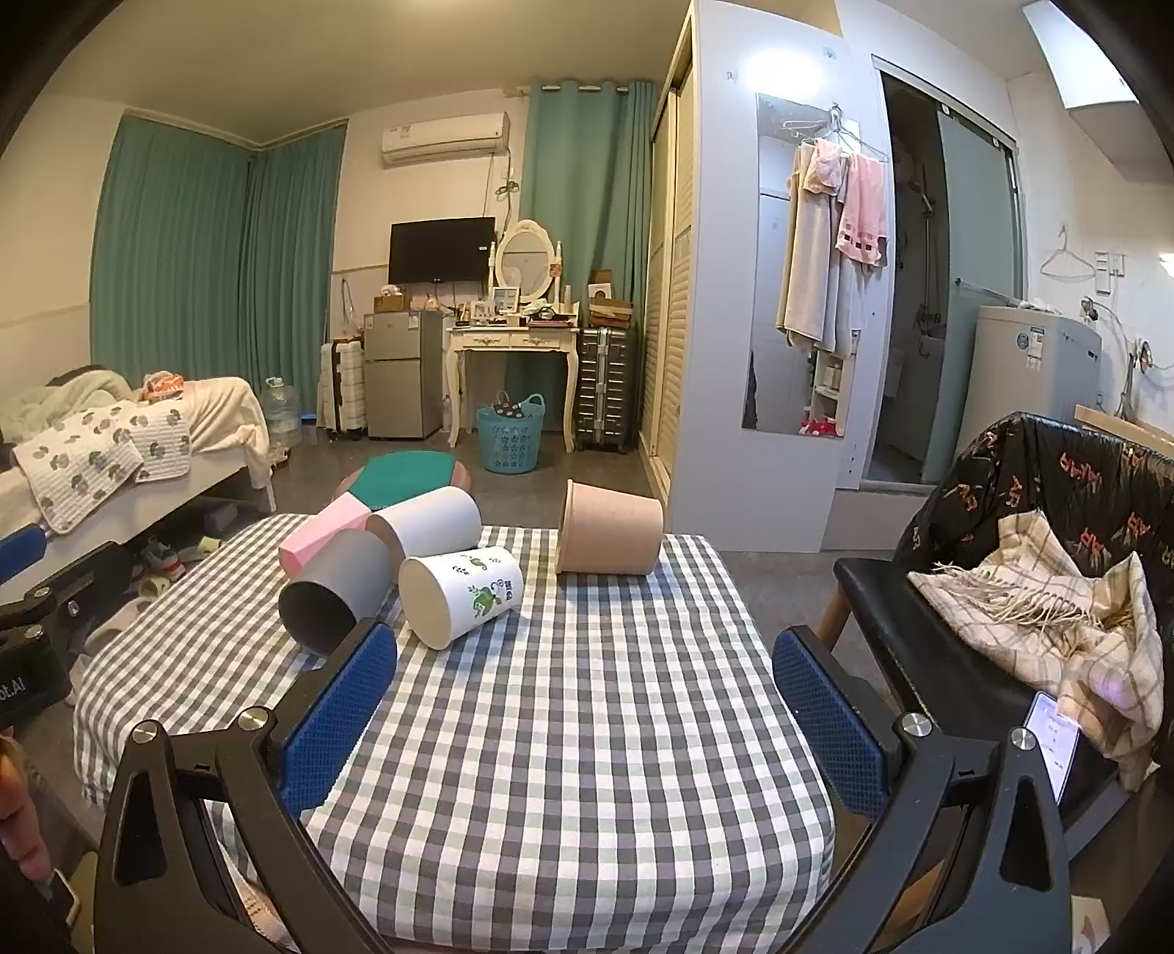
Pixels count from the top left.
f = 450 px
Query: If this photo were rotated 180 degrees, would the black chair seen at (954, 661) end up to the left or right of the tan cup seen at (610, 529)? Format: JSON
Result: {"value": "left"}
Query: To drag the black chair seen at (954, 661) away from the centre of the photo, which way should it be pulled, left or right? Format: JSON
Result: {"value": "right"}
Query: Hooking the grey cup seen at (334, 591) and towing it rightward across the picture would take it which way, away from the centre or toward the centre? Format: JSON
Result: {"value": "toward the centre"}
Query: Moving the grey cup seen at (334, 591) which way, left or right, would make it less off-centre in the picture? Format: JSON
Result: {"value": "right"}
